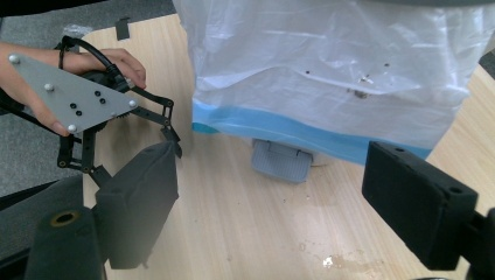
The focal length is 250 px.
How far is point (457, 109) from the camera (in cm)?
11.0
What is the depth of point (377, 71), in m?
0.12
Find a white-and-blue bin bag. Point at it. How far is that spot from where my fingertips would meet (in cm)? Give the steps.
Where the fingertips would meet: pixel (267, 154), depth ≈ 11.2 cm
White-and-blue bin bag: pixel (326, 75), depth ≈ 13.0 cm
Ahead = object depth - fingertip depth = 13.0 - 11.2 = 1.8 cm
Right of the fingertips ≈ 3.2 cm
Down from the fingertips ≈ -4.0 cm
Total distance = √(ahead² + right² + down²) = √(1.8² + 3.2² + (-4.0)²) = 5.4 cm
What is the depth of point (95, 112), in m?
0.22
